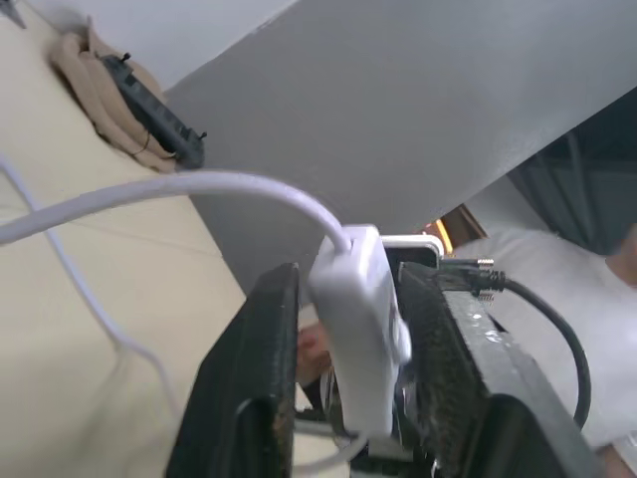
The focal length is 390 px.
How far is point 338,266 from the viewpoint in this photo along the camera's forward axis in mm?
86

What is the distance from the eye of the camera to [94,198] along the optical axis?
0.239ft

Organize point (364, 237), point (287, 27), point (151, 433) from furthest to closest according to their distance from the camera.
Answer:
point (287, 27) → point (151, 433) → point (364, 237)

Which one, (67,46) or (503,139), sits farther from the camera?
(503,139)

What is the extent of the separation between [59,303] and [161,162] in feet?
1.213

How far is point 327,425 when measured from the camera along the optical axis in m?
0.192

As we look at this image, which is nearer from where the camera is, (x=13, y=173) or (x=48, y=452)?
(x=48, y=452)

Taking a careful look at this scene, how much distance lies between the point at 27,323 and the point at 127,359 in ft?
0.259

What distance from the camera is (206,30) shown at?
0.685 metres

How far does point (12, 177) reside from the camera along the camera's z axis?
0.289m

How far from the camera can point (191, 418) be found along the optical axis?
56 mm

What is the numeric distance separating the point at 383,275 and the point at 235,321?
0.038 metres

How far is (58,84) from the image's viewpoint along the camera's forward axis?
45.2 cm

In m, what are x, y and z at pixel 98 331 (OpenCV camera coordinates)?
(-0.157, 0.065, 0.277)

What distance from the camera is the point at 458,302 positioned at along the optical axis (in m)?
0.073

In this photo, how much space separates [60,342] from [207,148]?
58.6cm

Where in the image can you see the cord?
[179,183]

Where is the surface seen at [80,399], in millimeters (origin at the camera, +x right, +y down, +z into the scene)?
(-141, 95, 230)
